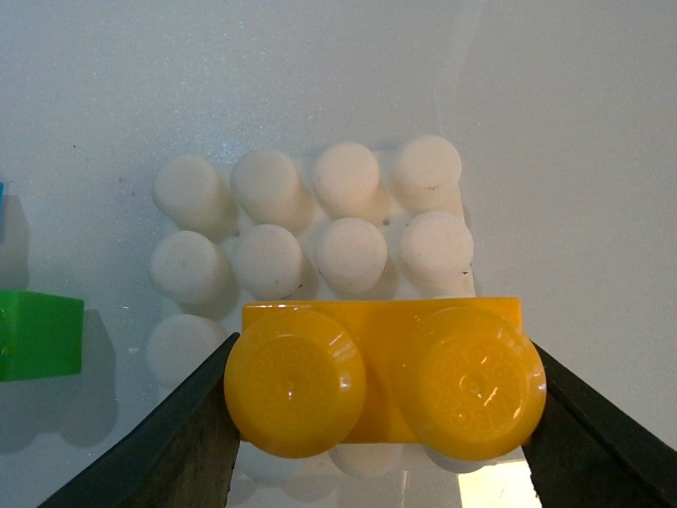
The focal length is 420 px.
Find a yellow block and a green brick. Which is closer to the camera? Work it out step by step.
Yellow block: at (380, 380), depth ≈ 8.5 cm
Green brick: at (37, 332), depth ≈ 14.9 cm
Depths: 8.5 < 14.9
Answer: yellow block
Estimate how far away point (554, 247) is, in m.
0.176
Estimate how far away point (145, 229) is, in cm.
18.7
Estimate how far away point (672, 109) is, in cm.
18.9
